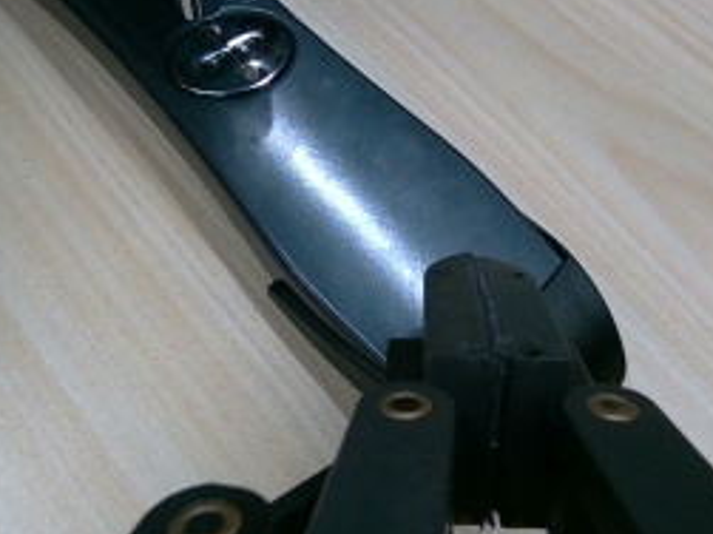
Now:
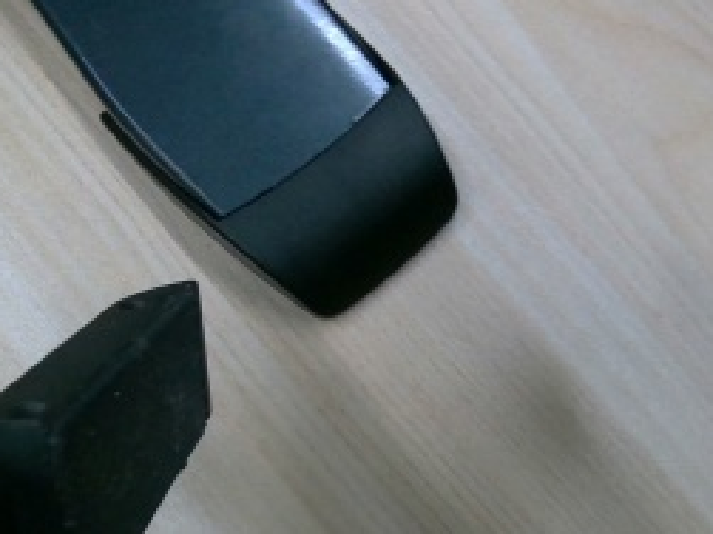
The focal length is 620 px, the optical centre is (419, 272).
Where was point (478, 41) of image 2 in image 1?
[610, 214]
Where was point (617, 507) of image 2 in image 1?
out of view
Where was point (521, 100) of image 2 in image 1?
[658, 269]
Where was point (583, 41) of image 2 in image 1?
[703, 215]
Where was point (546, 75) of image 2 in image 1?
[676, 246]
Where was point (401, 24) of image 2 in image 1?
[539, 199]
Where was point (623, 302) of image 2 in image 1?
out of view
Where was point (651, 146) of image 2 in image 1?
out of view
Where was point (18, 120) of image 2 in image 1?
[178, 288]
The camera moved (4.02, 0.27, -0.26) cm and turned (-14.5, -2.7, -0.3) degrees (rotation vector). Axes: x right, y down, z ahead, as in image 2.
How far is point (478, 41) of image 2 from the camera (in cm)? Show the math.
Match in image 1: (610, 214)
Lens distortion: small
Without the rotation = (610, 214) rotated by (14.5, 2.7, 0.3) degrees = (656, 47)
Disparity in x = 656 - 478 = 178 px
Pixels from centre = 656 - 419 = 237 px
Depth = (focal length * move right - pixels from centre * move ahead) / disparity = (620 * 4.02 - 237 * (-0.26)) / 178 = (2492.4 - (-61.62)) / 178 = 2554.02 / 178 = 14.3 cm
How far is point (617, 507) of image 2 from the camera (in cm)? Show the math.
Match in image 1: out of view, so can't triangulate
Estimated depth ≈ 12.5 cm
